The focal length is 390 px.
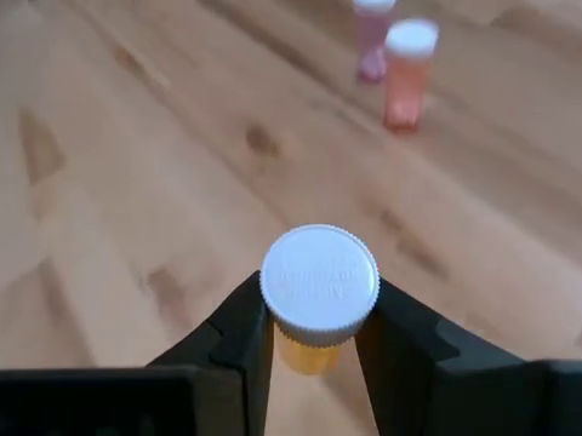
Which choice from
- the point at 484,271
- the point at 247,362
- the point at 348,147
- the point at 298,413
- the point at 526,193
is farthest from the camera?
the point at 348,147

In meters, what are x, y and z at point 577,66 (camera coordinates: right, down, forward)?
(0.193, -0.103, 0.269)

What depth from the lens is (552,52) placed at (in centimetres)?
27.9

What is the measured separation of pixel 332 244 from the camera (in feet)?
0.301

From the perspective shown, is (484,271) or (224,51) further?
(224,51)

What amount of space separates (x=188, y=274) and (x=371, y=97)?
6.90 inches

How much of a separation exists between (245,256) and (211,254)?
0.021 m

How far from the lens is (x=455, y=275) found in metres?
0.203

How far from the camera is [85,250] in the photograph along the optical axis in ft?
0.802

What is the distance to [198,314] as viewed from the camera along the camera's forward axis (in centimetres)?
21.1

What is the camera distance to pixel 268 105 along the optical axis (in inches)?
11.51

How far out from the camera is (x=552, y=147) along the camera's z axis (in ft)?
0.776

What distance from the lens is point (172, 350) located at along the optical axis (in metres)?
0.064

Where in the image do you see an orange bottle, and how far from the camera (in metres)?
[317,300], 0.084 metres

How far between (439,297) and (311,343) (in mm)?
132

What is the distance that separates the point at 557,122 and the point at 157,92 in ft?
0.946

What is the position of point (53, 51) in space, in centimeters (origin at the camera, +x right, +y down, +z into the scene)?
(-23.7, -16.7, 38.2)

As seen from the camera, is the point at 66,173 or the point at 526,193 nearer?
the point at 526,193
